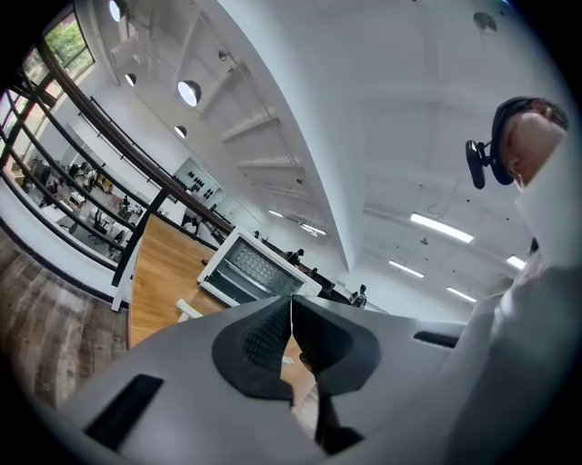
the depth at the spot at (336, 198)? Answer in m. approximately 2.176 m
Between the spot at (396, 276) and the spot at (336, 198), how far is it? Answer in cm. approximately 442.5 cm
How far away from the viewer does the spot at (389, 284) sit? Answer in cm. approximately 423.6 cm
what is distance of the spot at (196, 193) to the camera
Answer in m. approximately 5.291 m
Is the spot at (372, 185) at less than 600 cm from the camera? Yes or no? yes
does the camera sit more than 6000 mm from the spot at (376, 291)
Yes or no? no
